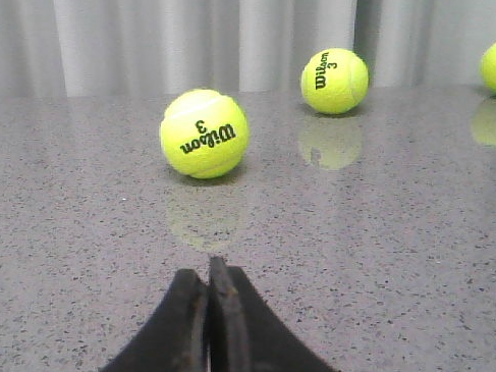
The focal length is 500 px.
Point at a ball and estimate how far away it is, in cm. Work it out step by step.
Pixel: (335, 74)
Endpoints: (300, 81), (368, 81)
Size in the image = 368 - 300 = 68 px
True size: about 6.7 cm
Distance = focal length * true size / size in the image = 500 * 6.7 / 68 = 49.3 cm
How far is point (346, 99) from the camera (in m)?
0.509
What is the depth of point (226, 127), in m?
0.362
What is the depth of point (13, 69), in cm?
65.8
